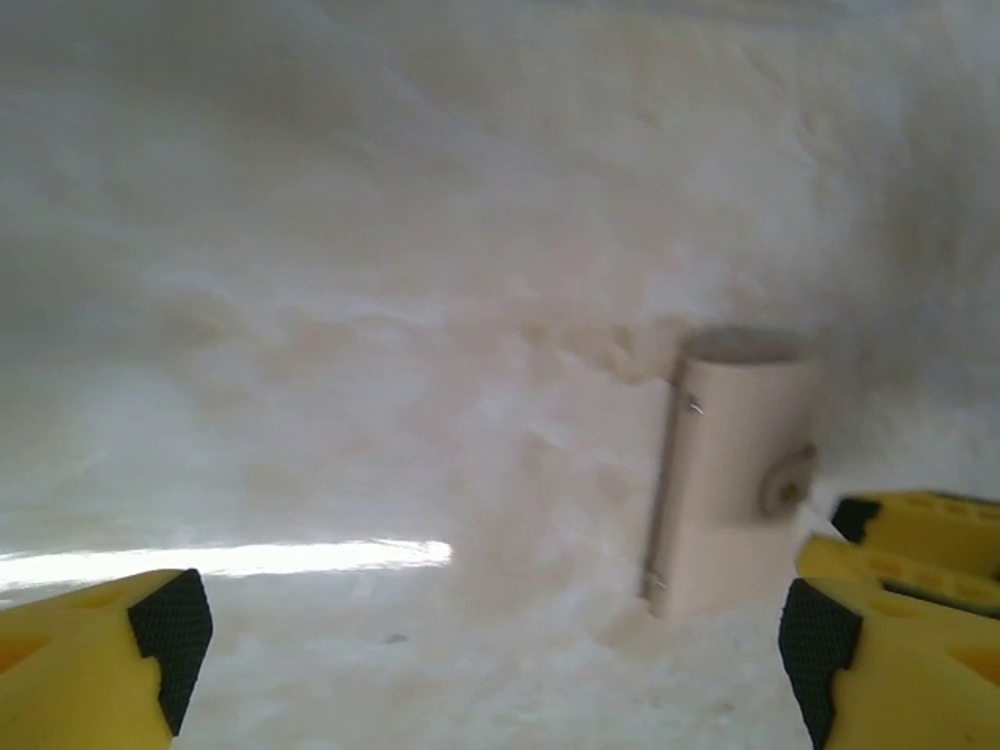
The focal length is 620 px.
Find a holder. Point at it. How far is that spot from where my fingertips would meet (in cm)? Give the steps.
Where the fingertips would meet: pixel (494, 604), depth ≈ 9.4 cm
Holder: pixel (728, 469), depth ≈ 23.4 cm
Forward = object depth - fingertip depth = 23.4 - 9.4 = 14.0 cm
Right of the fingertips ≈ 9.1 cm
Down from the fingertips ≈ 0.0 cm
Total distance = sqrt(forward^2 + right^2 + down^2) = sqrt(14.0^2 + 9.1^2 + 0.0^2) = 16.7 cm
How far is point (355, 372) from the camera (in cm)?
15.9
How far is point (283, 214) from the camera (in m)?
0.140
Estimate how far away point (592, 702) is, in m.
0.249
